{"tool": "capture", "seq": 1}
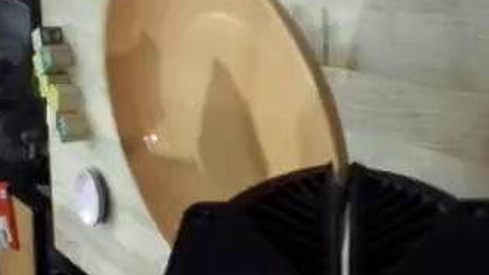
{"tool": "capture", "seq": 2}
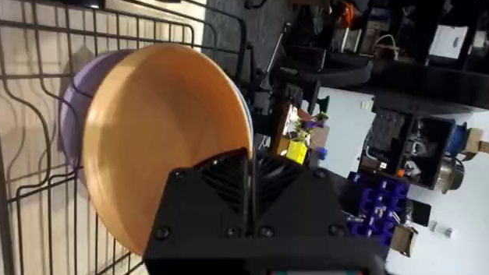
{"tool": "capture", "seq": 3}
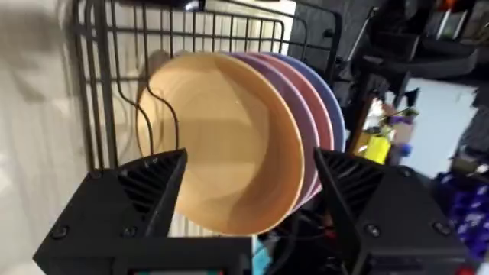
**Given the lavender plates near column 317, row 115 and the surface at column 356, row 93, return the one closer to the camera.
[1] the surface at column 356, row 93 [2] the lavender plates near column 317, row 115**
2

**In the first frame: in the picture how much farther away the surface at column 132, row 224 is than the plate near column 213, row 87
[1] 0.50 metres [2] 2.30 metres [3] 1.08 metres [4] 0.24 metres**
1

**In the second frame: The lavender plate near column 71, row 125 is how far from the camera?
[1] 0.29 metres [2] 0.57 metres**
1

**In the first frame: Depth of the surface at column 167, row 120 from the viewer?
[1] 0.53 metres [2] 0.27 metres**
2

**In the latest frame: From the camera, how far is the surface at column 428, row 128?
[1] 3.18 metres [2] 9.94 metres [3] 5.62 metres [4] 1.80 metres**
1

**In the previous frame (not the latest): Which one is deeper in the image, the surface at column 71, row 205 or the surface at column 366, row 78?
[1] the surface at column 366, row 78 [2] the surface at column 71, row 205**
1

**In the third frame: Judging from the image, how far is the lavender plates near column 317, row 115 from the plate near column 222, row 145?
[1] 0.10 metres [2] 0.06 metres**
1

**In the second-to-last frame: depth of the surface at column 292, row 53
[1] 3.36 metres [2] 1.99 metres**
1

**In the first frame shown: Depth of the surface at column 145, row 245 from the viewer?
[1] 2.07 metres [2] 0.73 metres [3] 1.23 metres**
2

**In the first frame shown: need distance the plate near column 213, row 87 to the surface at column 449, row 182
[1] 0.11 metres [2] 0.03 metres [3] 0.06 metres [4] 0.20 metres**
4

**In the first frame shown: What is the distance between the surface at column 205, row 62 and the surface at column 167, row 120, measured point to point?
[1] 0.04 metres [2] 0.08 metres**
1

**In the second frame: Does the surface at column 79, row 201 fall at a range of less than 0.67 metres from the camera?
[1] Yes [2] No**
1

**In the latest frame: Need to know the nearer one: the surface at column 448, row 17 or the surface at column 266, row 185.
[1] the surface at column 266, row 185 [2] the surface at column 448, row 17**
1

